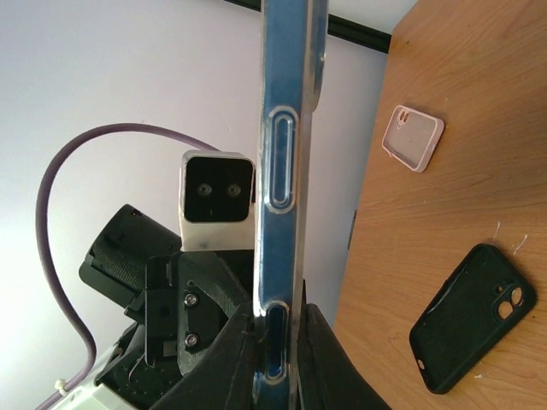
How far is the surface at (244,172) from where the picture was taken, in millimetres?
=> 208 millimetres
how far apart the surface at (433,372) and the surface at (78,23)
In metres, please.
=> 0.843 metres
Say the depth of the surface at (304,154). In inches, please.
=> 2.6 inches
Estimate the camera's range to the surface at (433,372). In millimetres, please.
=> 342 millimetres
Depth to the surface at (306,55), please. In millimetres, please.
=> 64 millimetres
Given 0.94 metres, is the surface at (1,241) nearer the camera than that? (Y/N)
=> Y
